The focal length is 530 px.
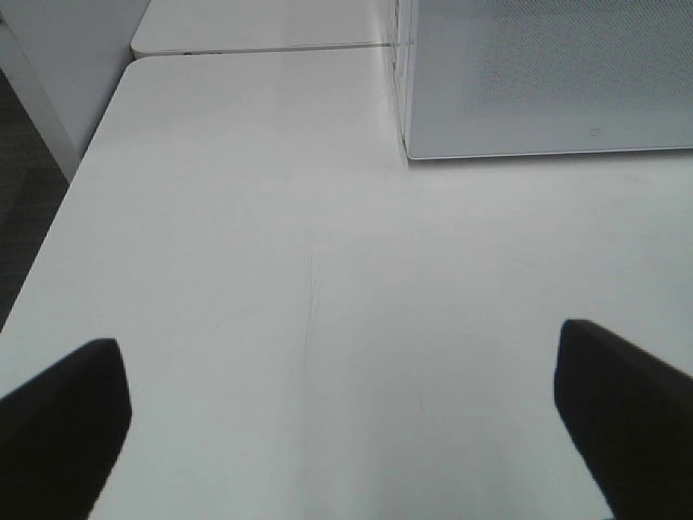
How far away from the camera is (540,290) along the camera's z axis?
1.423 feet

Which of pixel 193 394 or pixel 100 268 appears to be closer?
pixel 193 394

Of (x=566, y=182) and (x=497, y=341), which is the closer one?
(x=497, y=341)

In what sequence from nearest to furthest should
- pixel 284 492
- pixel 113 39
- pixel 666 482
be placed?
pixel 666 482 → pixel 284 492 → pixel 113 39

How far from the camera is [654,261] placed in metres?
0.445

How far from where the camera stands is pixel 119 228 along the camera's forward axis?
1.675 feet

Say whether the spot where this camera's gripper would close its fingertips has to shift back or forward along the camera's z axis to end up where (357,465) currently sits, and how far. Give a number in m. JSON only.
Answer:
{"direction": "forward", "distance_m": 0.230}

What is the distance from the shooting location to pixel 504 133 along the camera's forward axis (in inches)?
20.09

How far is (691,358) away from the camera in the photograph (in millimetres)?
386

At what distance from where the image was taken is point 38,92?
0.571 metres

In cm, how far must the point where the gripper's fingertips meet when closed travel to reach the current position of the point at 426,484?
25.8

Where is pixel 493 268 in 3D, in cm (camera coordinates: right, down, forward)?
(12.6, 2.7, 45.3)

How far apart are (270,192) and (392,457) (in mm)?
282

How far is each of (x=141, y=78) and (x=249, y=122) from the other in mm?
187

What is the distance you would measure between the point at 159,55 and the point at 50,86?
7.65 inches

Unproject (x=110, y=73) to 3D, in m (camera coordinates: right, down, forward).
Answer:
(-0.312, -0.218, 0.719)

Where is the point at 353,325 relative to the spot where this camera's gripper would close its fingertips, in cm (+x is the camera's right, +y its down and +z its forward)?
(0.7, 3.9, 30.2)

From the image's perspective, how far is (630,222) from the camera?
475 mm

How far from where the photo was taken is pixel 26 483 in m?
0.085

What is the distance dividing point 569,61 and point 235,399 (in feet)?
1.254

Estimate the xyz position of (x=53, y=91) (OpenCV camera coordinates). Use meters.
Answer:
(-0.316, -0.157, 0.585)

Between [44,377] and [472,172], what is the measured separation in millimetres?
478

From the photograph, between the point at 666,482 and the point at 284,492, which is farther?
the point at 284,492

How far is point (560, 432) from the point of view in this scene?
358 mm

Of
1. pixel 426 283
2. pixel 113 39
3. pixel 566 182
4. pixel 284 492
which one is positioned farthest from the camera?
pixel 113 39

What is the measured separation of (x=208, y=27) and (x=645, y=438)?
81.6cm

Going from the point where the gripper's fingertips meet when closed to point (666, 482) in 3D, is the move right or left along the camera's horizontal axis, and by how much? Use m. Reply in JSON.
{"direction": "right", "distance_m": 0.051}
